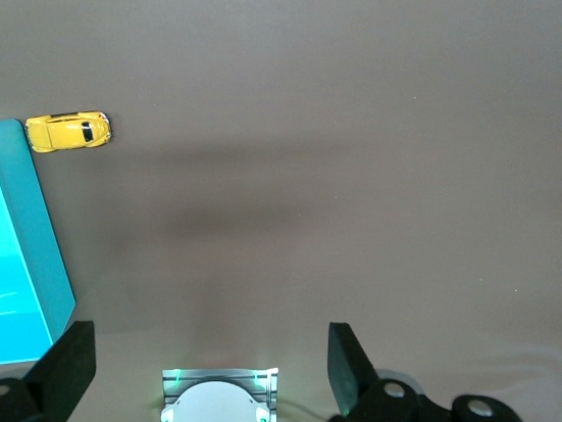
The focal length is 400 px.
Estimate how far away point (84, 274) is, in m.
0.61
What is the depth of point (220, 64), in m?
0.51
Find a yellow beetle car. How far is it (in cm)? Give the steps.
Position in the image: (83, 130)
Edge pixels: (27, 135), (110, 126)
Size in the image = √((110 − 27)² + (135 − 126)²) = 83 px
Actual size ≈ 11.0 cm
Depth = focal length × actual size ÷ size in the image = 400 × 11.0 ÷ 83 = 53.0 cm
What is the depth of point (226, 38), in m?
0.50
